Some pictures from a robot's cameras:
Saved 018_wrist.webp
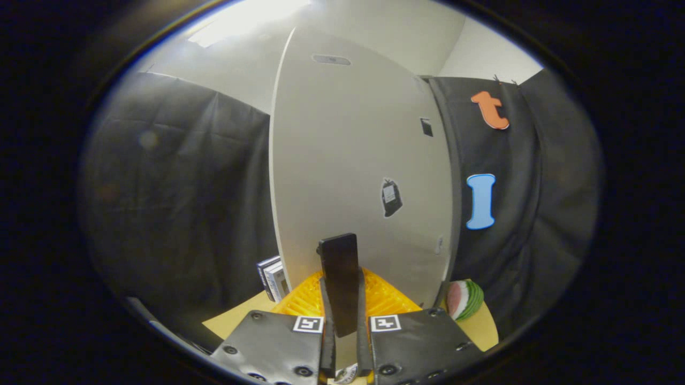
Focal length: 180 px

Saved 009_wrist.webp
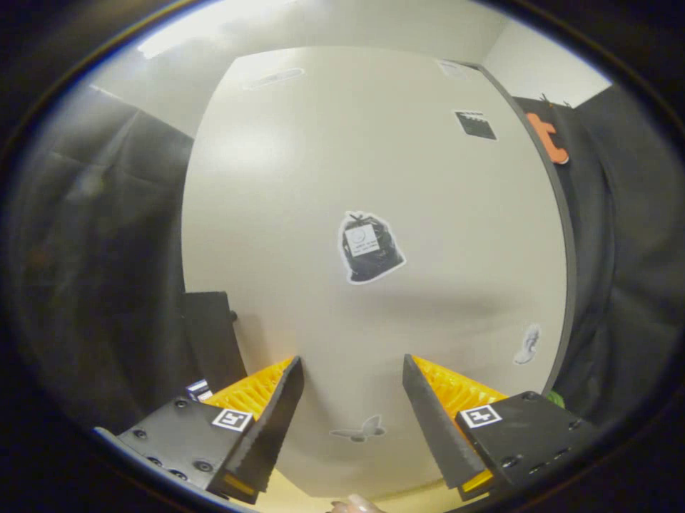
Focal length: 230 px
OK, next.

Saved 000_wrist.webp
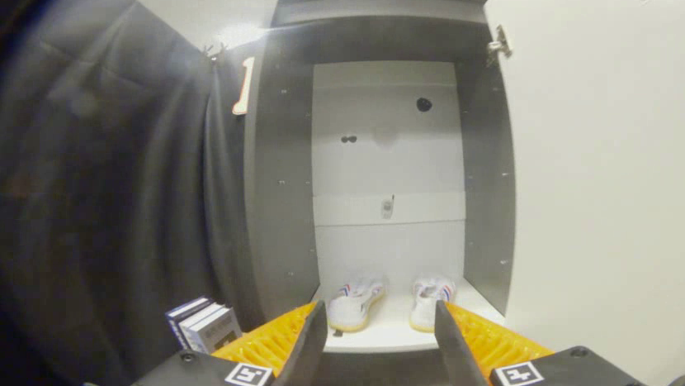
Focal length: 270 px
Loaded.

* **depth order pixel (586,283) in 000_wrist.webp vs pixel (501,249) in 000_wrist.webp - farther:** pixel (501,249) in 000_wrist.webp
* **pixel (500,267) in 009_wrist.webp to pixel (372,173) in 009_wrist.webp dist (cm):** 13
